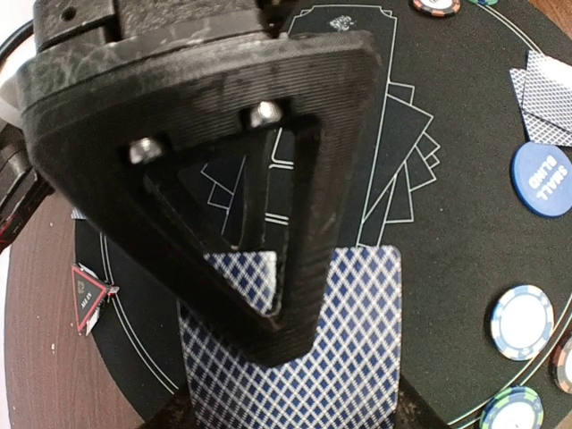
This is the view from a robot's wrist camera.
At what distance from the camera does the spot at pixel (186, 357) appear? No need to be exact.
Maybe 7 cm.
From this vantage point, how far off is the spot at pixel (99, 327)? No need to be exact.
The depth is 21 cm.
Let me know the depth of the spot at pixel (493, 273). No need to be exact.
The spot at pixel (493, 273) sits about 14 cm away.
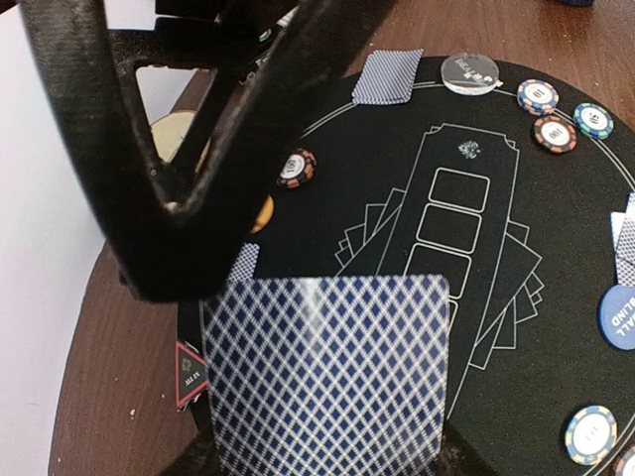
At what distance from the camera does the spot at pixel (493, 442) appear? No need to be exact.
Maybe 18 cm.
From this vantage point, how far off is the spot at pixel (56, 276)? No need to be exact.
The depth is 35 cm.
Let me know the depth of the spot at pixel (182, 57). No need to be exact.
The spot at pixel (182, 57) sits about 11 cm away.
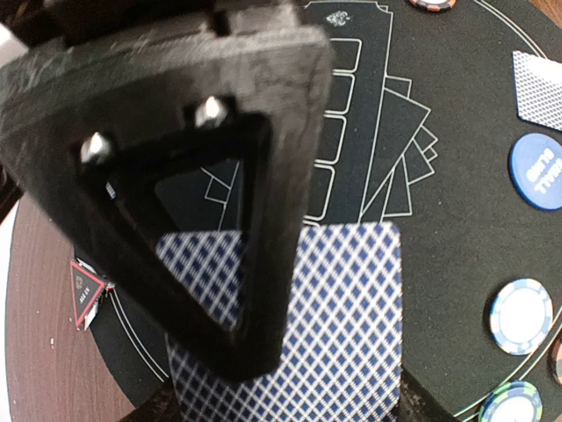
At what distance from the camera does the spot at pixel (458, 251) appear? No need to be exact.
Maybe 14 cm.
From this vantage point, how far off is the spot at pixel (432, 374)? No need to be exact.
The depth is 13 cm.
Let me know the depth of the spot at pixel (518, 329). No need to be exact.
The spot at pixel (518, 329) sits about 12 cm away.
